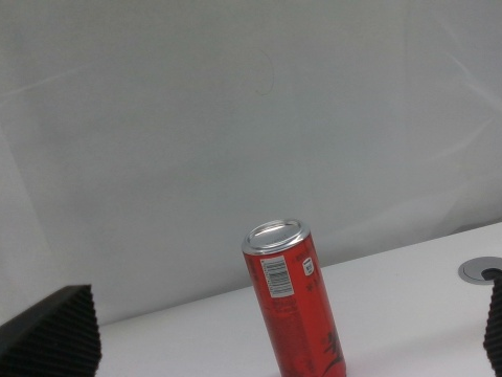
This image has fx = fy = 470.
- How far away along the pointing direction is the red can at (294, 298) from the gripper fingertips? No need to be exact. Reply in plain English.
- The forward distance from the fingertips along the approach axis to the red can at (294, 298) is 20 cm.
